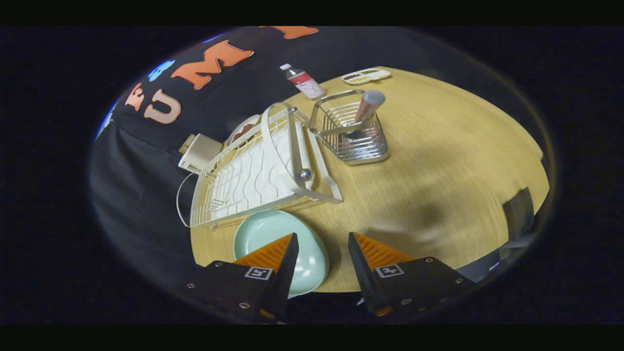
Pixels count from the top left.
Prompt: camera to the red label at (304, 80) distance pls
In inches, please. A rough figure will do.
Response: 14

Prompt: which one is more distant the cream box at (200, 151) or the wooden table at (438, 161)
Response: cream box

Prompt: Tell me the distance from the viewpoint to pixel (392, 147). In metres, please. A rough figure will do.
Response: 0.23

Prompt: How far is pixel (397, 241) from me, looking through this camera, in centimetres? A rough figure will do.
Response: 17

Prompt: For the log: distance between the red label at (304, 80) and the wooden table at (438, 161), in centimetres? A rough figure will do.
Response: 40

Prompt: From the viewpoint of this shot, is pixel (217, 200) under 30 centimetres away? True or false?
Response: false

